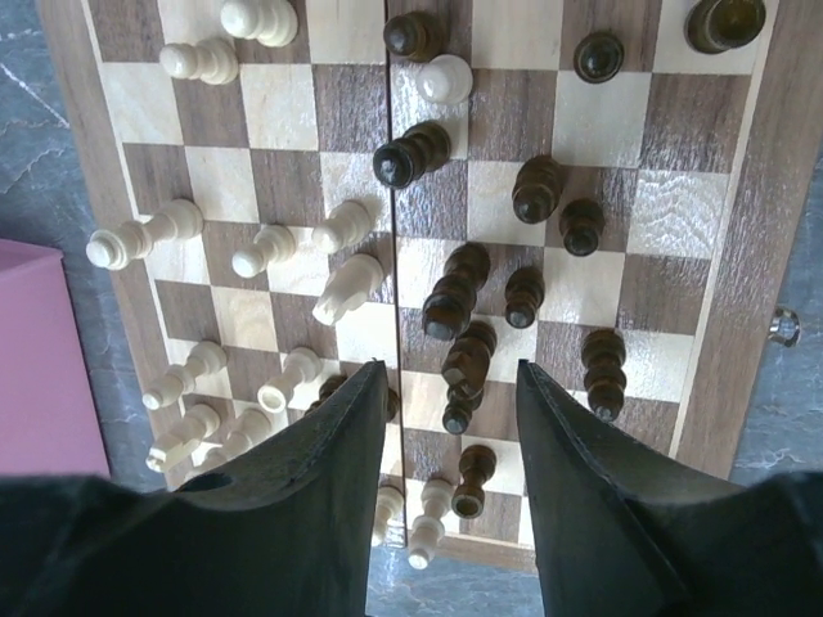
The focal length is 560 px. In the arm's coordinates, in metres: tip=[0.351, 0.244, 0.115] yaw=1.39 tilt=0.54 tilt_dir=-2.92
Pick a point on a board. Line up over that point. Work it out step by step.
Board: at (686, 142)
Where the gripper would land: (472, 329)
Offset right in the image ≈ 0.063 m
Offset up in the image ≈ 0.054 m
Image right, in the arm's axes = (cos(yaw), sin(yaw)) = (cos(1.39), sin(1.39)) = (0.180, 0.984)
Image up, in the arm's axes = (-sin(yaw), cos(yaw)) = (-0.984, 0.180)
Move = offset right × image right + offset up × image up = 0.063 × (0.180, 0.984) + 0.054 × (-0.984, 0.180) = (-0.042, 0.072) m
Target = tip + move = (0.351, 0.244) + (-0.042, 0.072) = (0.309, 0.316) m
Distance to move = √((-0.042)² + 0.072²) = 0.083 m
Lined up to begin with (within 0.02 m)? 0.083 ≥ 0.02, so no
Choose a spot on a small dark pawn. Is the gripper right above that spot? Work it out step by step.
Small dark pawn: at (413, 154)
Where the gripper would land: (472, 329)
Offset right in the image ≈ -0.019 m
Offset up in the image ≈ 0.053 m
Image right, in the arm's axes = (cos(yaw), sin(yaw)) = (cos(1.39), sin(1.39)) = (0.180, 0.984)
Image up, in the arm's axes = (-sin(yaw), cos(yaw)) = (-0.984, 0.180)
Move = offset right × image right + offset up × image up = -0.019 × (0.180, 0.984) + 0.053 × (-0.984, 0.180) = (-0.056, -0.009) m
Target = tip + move = (0.351, 0.244) + (-0.056, -0.009) = (0.295, 0.235) m
Distance to move = √((-0.056)² + (-0.009)²) = 0.057 m
Lined up (within 0.02 m)? 0.057 ≥ 0.02, so no
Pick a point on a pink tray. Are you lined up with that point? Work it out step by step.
Pink tray: at (4, 397)
Where the gripper would land: (472, 329)
Offset right in the image ≈ -0.241 m
Offset up in the image ≈ -0.071 m
Image right, in the arm's axes = (cos(yaw), sin(yaw)) = (cos(1.39), sin(1.39)) = (0.180, 0.984)
Image up, in the arm's axes = (-sin(yaw), cos(yaw)) = (-0.984, 0.180)
Move = offset right × image right + offset up × image up = -0.241 × (0.180, 0.984) + (-0.071) × (-0.984, 0.180) = (0.026, -0.250) m
Target = tip + move = (0.351, 0.244) + (0.026, -0.250) = (0.377, -0.006) m
Distance to move = √(0.026² + (-0.250)²) = 0.251 m
Lined up (within 0.02 m)? 0.251 ≥ 0.02, so no
